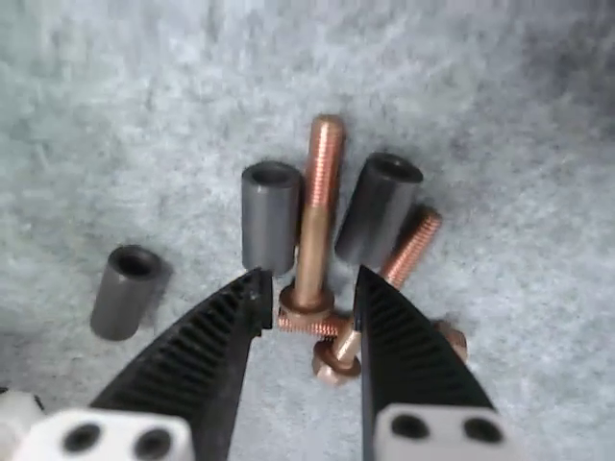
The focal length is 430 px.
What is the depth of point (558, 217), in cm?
14.4
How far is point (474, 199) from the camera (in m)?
0.141
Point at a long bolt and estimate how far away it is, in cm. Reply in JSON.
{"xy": [317, 202], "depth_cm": 13.4}
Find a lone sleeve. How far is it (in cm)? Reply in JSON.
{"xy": [126, 291], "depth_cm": 14.4}
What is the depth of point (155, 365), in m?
0.094
